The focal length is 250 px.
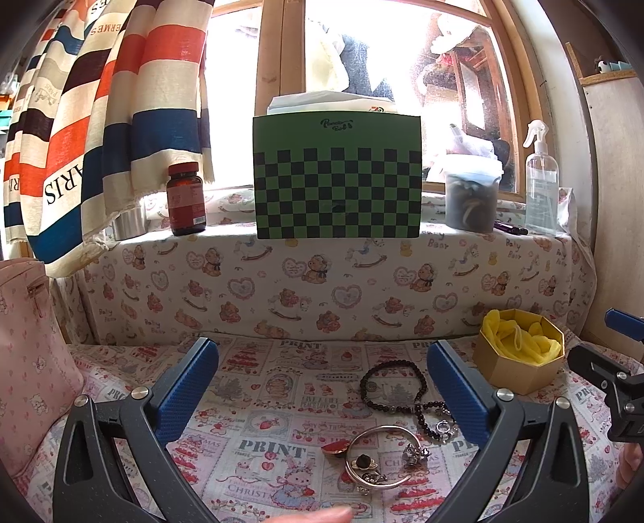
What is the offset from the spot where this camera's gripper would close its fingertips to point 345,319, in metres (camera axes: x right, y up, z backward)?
(0.033, -0.030, -0.180)

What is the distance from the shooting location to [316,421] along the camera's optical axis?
7.41 inches

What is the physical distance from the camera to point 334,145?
21.8 cm

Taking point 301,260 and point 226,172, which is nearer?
point 301,260

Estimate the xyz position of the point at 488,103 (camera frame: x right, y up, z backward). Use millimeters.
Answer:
(647, 638, -627)

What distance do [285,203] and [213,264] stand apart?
0.128 metres

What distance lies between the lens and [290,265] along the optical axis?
288 millimetres

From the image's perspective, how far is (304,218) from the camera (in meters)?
0.246

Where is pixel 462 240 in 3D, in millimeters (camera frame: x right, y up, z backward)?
(176, 35, -269)

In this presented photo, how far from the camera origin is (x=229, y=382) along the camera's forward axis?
235mm

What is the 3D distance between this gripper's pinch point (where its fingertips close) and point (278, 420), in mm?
118

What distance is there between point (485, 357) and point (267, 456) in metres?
0.242

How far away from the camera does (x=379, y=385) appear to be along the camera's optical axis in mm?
229

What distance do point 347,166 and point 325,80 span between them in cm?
52.5

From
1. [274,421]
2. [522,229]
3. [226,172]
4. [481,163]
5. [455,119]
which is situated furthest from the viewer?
[455,119]

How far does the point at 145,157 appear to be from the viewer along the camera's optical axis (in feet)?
0.769

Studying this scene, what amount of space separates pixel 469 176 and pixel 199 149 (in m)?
0.381

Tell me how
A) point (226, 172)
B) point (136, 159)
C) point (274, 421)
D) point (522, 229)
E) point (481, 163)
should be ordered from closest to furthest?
point (274, 421)
point (136, 159)
point (481, 163)
point (522, 229)
point (226, 172)

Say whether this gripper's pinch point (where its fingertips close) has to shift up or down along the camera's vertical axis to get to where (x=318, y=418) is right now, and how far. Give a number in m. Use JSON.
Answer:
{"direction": "down", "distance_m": 0.099}

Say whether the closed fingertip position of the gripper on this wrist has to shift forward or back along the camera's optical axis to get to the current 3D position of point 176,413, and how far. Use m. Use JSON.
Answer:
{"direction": "back", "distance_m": 0.067}

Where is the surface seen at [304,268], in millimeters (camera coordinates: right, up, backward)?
(-18, 0, -288)

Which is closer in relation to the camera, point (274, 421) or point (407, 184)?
point (274, 421)

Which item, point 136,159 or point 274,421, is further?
point 136,159

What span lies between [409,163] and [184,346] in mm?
355

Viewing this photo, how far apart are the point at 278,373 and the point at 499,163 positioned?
39.7 centimetres

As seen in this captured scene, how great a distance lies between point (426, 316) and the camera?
30.3 centimetres

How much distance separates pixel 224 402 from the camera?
20.5 centimetres
